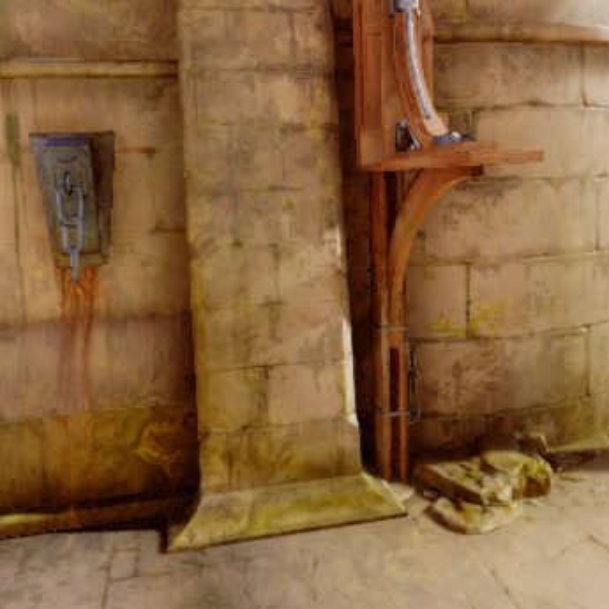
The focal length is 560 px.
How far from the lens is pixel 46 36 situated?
371cm

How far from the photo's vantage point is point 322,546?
12.2 feet

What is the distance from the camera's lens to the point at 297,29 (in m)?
3.73

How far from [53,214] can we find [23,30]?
129 cm

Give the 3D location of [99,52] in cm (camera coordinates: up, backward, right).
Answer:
(180, -380, -146)

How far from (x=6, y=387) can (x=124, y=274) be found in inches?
42.5

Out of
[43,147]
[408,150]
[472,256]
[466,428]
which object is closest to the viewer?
[408,150]

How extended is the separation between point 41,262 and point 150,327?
35.8 inches

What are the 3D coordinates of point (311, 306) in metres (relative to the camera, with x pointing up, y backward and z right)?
(0.01, -3.94, 0.04)

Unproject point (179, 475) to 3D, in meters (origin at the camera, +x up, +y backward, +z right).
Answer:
(-1.18, -4.15, -0.89)

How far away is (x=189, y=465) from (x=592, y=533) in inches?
105

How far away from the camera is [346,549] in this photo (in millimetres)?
3684

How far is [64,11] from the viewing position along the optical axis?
12.1 feet

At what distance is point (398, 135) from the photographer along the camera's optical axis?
3.54m

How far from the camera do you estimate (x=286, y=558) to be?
11.9 ft

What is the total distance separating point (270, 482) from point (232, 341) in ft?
3.28

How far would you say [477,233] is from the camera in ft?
14.2

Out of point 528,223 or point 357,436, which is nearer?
point 357,436

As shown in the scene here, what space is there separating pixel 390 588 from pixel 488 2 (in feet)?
12.9

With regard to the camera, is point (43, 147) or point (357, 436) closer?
point (43, 147)

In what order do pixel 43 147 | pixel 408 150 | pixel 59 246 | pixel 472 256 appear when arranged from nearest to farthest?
pixel 408 150 → pixel 43 147 → pixel 59 246 → pixel 472 256

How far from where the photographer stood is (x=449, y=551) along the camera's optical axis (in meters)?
3.64

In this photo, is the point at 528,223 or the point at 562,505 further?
the point at 528,223
